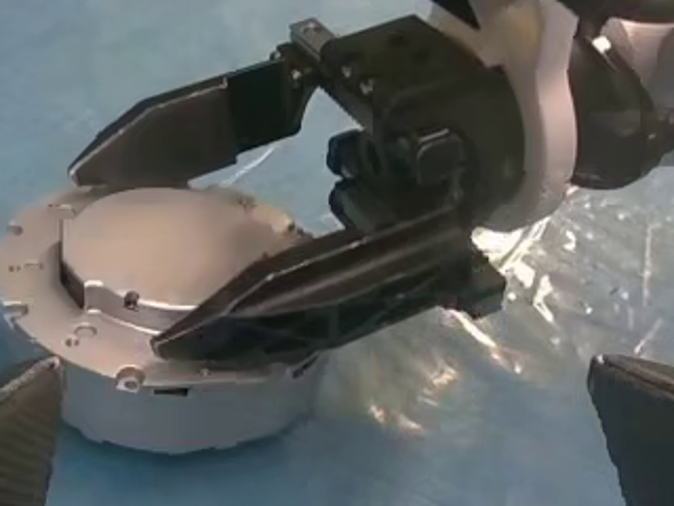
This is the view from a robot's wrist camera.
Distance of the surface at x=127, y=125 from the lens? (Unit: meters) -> The depth is 0.232 meters.
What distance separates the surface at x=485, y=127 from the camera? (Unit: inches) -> The surface at x=485, y=127 sits about 8.3 inches away.
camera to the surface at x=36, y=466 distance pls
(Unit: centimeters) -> Somewhere near 8.7 centimeters.
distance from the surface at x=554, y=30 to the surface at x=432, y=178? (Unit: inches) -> Best guess: 1.7 inches.
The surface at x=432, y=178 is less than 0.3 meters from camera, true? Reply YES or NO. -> YES
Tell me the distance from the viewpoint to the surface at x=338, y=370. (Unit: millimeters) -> Looks like 249 millimeters.
